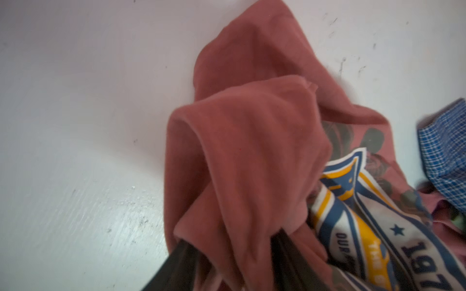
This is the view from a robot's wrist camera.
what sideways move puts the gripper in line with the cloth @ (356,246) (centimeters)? 7.6 cm right.
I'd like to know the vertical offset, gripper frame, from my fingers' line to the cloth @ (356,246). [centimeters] 0.9 cm down.
